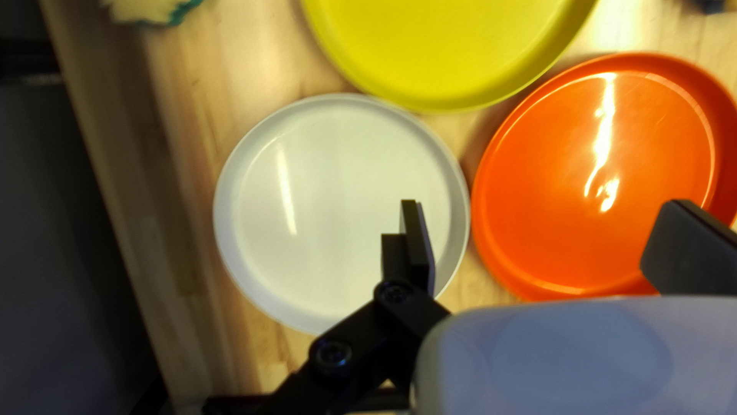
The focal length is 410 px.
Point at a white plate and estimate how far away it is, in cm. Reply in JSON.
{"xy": [339, 156], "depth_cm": 39.9}
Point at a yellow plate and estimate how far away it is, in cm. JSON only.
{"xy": [441, 55], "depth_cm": 36.4}
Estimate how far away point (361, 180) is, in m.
0.407
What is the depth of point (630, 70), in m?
0.362
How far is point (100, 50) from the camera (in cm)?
37.4
